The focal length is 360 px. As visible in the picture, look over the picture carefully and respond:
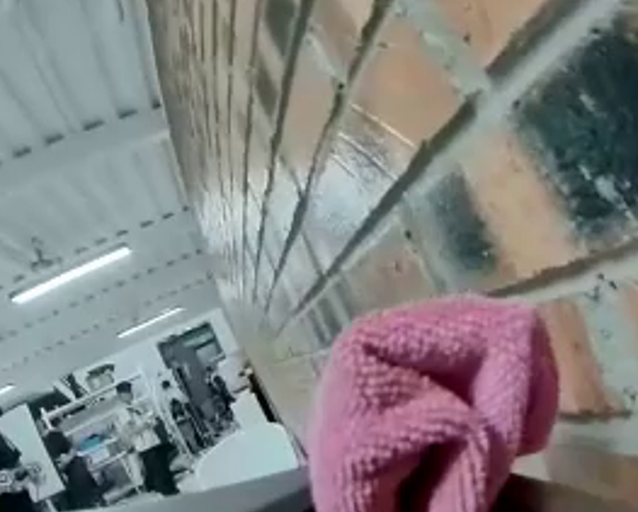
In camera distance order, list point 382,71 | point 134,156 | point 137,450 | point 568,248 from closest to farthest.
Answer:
1. point 568,248
2. point 382,71
3. point 134,156
4. point 137,450

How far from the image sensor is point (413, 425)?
0.214ft

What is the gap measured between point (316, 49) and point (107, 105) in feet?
8.346

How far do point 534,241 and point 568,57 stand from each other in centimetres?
5.7

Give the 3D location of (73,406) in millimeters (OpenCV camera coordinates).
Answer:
(-3696, 2114, 4849)

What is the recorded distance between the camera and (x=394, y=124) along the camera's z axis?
15.4 cm

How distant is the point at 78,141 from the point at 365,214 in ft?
8.859

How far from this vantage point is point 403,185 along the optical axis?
16.4cm

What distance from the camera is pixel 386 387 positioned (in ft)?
0.227

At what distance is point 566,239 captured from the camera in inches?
3.67

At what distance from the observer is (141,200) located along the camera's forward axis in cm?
332.8

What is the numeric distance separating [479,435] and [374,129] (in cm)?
14.4

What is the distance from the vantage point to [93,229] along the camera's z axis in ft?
10.944

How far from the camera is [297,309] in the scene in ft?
1.651

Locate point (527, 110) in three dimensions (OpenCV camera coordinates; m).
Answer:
(0.058, -0.044, 0.092)

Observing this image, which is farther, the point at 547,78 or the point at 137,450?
the point at 137,450

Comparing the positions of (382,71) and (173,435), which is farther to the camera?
(173,435)

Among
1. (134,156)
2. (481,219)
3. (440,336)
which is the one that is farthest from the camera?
(134,156)

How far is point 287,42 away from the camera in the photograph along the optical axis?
226 mm

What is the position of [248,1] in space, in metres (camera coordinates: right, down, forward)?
(-0.062, -0.199, 0.264)

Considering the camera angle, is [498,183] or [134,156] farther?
[134,156]

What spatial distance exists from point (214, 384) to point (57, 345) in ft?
8.012

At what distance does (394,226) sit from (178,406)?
4.874 metres
